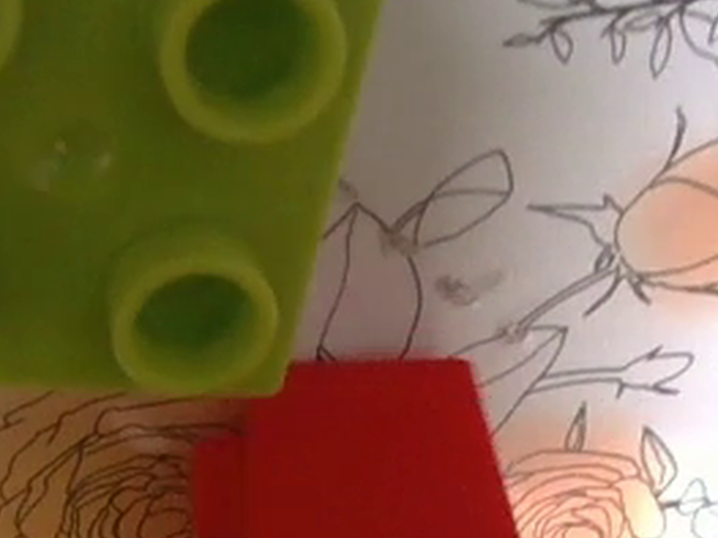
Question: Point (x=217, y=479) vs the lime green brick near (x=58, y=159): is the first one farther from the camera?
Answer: Yes

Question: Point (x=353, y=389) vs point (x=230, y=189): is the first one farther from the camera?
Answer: Yes

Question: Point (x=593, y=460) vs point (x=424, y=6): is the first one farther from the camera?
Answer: Yes

